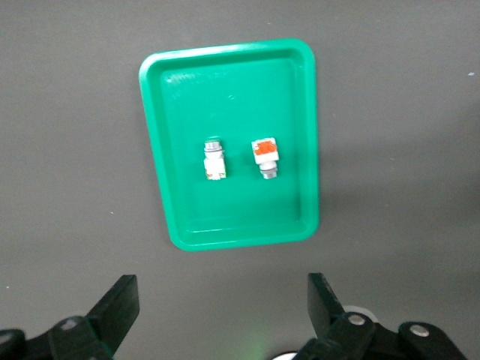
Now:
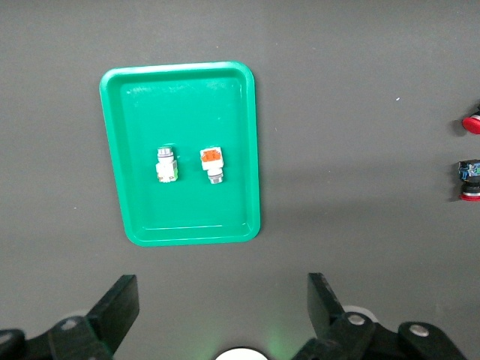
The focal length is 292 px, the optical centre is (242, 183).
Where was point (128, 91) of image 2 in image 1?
[169, 79]
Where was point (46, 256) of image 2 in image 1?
[82, 266]
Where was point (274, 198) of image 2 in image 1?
[332, 191]
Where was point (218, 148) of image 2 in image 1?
[272, 139]
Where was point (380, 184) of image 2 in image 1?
[447, 169]
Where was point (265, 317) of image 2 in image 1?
hidden
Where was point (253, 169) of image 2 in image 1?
[312, 160]
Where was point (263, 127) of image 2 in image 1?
[320, 112]
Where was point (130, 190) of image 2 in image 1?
[174, 191]
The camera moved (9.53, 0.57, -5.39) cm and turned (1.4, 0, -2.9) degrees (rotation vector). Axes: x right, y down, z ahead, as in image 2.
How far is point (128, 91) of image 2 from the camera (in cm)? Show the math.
Same point in image 1: (169, 79)
Lens distortion: small
Without the rotation = (169, 79) rotated by (-1.4, 0, 2.9) degrees = (175, 83)
Disparity in x = 175 - 128 = 47 px
Pixels from centre = 175 - 242 = -67 px
Depth = (focal length × move right - pixels from centre × move ahead) / disparity = (292 × 9.53 - (-67) × (-5.39)) / 47 = (2782.76 - 361.13) / 47 = 2421.63 / 47 = 51.5 cm
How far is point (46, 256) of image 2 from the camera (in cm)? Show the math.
Same point in image 1: (82, 266)
Lens distortion: small
Without the rotation = (82, 266) rotated by (-1.4, 0, 2.9) degrees = (77, 265)
Disparity in x = 77 - 46 = 31 px
Pixels from centre = 77 - 242 = -165 px
Depth = (focal length × move right - pixels from centre × move ahead) / disparity = (292 × 9.53 - (-165) × (-5.39)) / 31 = (2782.76 - 889.35) / 31 = 1893.41 / 31 = 61.1 cm
